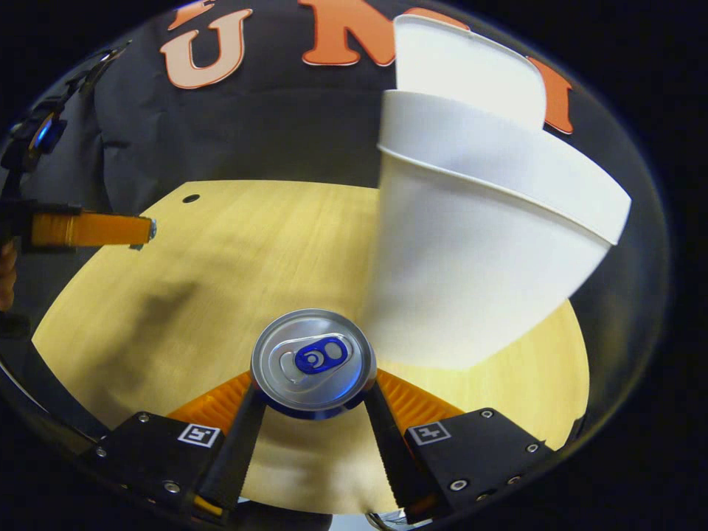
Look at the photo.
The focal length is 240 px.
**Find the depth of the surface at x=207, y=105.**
around 41.0 cm

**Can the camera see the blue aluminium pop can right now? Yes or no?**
yes

